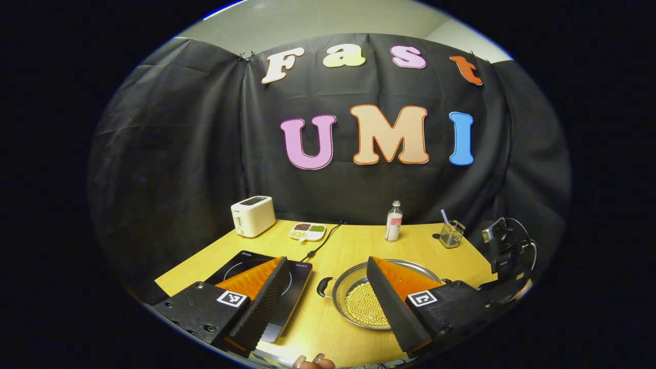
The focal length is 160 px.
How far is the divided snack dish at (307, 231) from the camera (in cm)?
71.1
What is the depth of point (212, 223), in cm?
71.9
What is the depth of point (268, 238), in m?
0.66
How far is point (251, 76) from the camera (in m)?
0.72
